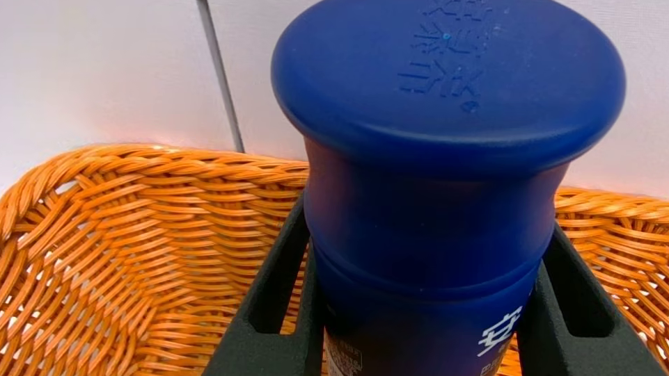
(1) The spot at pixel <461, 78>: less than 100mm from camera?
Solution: yes
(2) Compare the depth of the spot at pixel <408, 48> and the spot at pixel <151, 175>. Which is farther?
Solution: the spot at pixel <151, 175>
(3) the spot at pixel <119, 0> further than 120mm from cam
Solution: yes
